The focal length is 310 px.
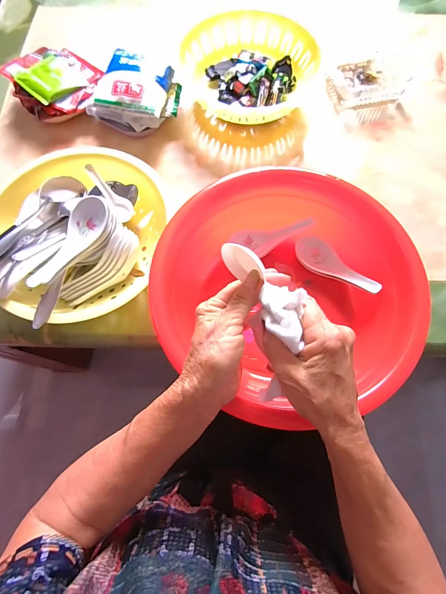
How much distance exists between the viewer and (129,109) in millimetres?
497

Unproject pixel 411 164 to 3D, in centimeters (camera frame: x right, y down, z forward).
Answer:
(31.5, -22.1, 52.7)

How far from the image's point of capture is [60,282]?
38.6cm

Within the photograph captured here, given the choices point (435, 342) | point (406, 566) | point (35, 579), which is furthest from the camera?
point (435, 342)

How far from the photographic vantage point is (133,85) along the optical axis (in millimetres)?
490

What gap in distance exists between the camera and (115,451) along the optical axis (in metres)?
0.268

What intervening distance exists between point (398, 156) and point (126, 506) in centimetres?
62.9

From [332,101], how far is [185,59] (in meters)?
0.266

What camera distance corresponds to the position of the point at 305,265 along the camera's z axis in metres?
0.444

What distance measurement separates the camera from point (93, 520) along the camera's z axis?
0.262 meters

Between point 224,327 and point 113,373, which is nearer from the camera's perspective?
point 224,327

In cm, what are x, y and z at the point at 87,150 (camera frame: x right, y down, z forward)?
(-19.7, -21.3, 45.7)

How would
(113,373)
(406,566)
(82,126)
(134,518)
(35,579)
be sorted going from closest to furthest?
1. (35,579)
2. (406,566)
3. (134,518)
4. (82,126)
5. (113,373)

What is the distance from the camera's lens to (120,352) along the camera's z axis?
87.5cm

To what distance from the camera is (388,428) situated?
804 mm

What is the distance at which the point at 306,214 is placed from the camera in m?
0.423

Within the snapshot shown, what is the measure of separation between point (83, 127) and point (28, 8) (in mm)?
373

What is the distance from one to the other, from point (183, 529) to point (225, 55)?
71.8cm

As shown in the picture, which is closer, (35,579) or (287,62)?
(35,579)

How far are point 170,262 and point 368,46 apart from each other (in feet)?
2.019

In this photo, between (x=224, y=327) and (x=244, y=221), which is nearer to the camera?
(x=224, y=327)

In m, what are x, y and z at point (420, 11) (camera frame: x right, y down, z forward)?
(0.407, -0.589, 0.654)

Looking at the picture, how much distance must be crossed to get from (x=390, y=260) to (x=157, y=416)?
314mm
